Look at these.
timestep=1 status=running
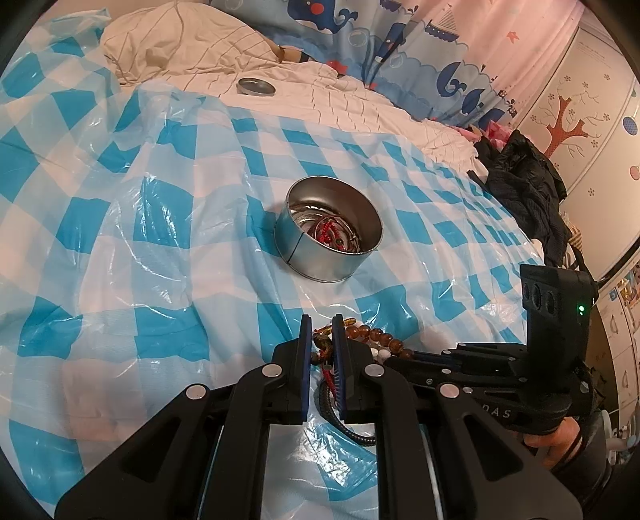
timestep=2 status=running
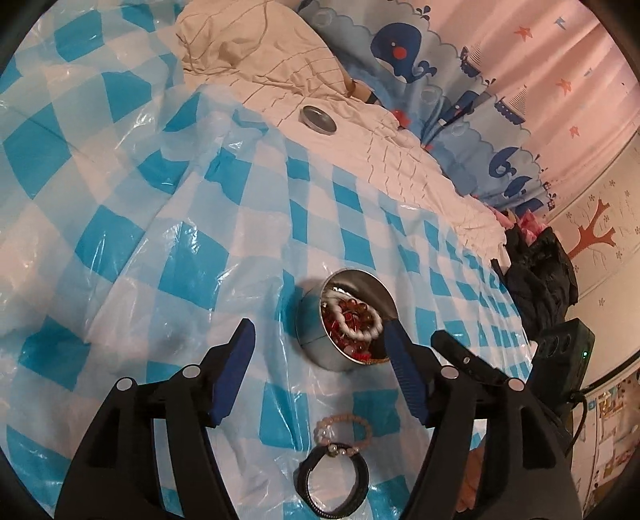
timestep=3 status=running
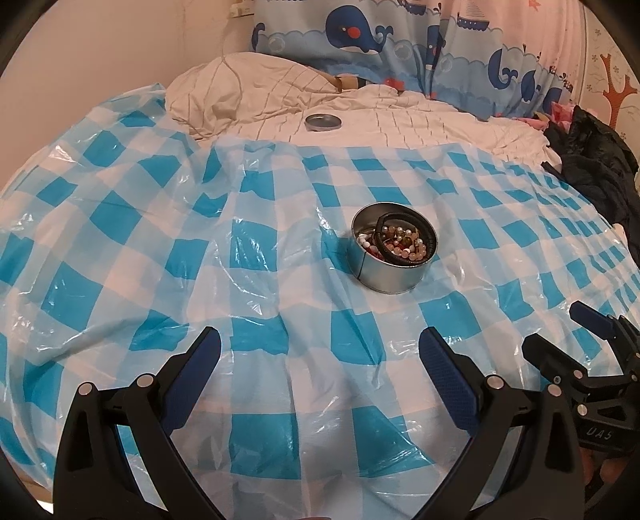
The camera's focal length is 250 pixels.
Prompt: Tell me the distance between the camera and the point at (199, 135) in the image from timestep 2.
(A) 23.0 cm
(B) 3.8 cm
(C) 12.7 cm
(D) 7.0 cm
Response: A

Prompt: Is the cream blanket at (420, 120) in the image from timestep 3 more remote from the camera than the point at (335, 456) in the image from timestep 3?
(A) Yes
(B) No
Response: A

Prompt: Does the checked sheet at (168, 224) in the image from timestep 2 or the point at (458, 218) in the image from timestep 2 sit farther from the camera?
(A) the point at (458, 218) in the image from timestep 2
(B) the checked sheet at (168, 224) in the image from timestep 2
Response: A

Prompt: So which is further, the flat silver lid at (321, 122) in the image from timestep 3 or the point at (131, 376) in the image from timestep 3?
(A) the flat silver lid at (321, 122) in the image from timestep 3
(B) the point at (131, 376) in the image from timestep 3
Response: A

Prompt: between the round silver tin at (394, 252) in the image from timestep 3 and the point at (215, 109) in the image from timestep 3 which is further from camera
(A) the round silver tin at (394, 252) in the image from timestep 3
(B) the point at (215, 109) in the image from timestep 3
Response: B

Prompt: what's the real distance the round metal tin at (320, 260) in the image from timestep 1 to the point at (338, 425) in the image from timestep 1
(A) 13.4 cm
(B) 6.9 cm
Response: A

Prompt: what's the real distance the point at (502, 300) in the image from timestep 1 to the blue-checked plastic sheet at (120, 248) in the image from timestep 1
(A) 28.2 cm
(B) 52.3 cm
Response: B

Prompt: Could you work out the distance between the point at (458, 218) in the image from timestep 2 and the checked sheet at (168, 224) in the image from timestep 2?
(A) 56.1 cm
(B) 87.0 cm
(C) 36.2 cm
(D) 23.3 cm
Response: B

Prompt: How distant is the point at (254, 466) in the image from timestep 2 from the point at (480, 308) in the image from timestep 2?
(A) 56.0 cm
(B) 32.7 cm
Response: A

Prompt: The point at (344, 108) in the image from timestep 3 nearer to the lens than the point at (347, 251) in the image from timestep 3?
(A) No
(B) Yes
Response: A

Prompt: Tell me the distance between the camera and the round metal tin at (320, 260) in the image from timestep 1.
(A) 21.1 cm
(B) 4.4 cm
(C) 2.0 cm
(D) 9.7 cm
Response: A

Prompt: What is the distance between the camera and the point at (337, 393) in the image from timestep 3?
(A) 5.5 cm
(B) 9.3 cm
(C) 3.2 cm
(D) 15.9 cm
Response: D

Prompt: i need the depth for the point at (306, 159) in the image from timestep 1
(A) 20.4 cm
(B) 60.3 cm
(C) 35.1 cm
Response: C

